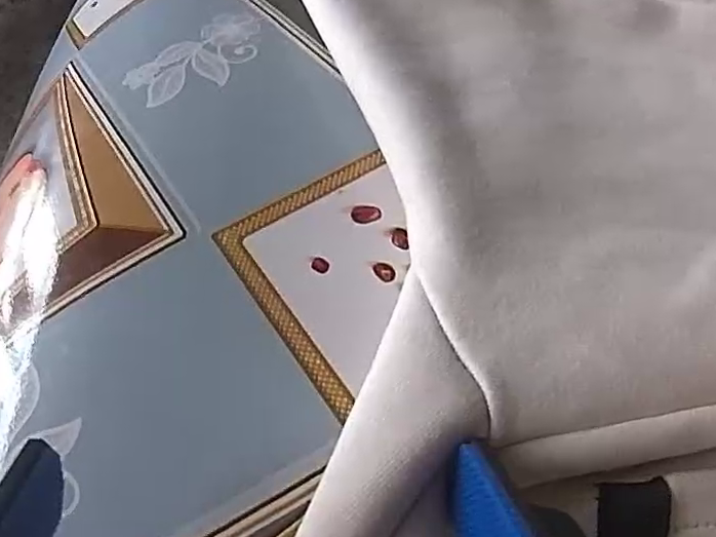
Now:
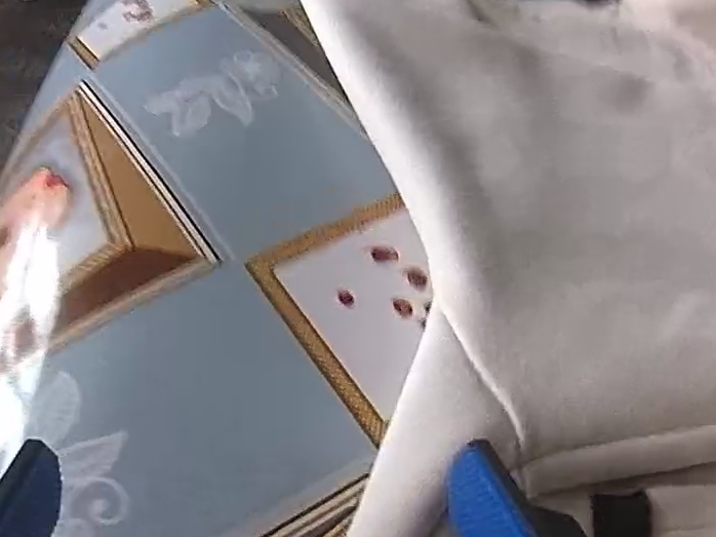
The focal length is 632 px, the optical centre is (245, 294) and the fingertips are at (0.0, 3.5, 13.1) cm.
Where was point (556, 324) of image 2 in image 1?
[548, 287]
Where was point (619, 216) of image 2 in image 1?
[632, 159]
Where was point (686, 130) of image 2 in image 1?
[714, 58]
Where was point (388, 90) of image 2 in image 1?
[367, 38]
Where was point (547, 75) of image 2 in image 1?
[552, 7]
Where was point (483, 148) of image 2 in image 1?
[474, 92]
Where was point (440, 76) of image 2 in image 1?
[426, 17]
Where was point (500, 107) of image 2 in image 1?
[496, 45]
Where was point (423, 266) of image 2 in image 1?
[403, 225]
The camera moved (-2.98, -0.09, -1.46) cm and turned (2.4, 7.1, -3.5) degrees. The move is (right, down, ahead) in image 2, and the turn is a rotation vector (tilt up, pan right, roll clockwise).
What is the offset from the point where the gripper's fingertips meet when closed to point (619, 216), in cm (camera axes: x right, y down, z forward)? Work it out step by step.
Same point in image 1: (632, 159)
Lens distortion: noticeable, but triangulation still works here
Without the rotation = (632, 159) rotated by (-2.4, -7.1, 3.5) degrees = (535, 214)
Shift in x = 535 - 619 = -84 px
Pixels from centre = 535 - 245 = 290 px
Depth = (focal length · move right - pixels from centre · move ahead) / shift = (632 · (-2.98) - 290 · (-1.46)) / (-84) = (-1883.36 - (-423.4)) / (-84) = -1459.96 / (-84) = 17.4 cm
Right of the camera ≈ 11.8 cm
Down from the camera ≈ -2.5 cm
Offset = (right, down, depth) - fingertips = (11.8, -2.5, 17.4) - (0.0, 3.5, 13.1) = (11.8, -6.0, 4.3) cm
If I closed now, would that point be between the fingertips? no
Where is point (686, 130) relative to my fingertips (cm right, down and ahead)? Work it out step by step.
Same point in image 1: (714, 58)
Lens distortion: too large to triangulate
Estimated depth ≈ 21.4 cm
Right of the camera ≈ 18.8 cm
Down from the camera ≈ -6.9 cm
Offset = (right, down, depth) - fingertips = (18.8, -6.9, 21.4) - (0.0, 3.5, 13.1) = (18.8, -10.4, 8.3) cm
If I closed now, would that point be between the fingertips? no
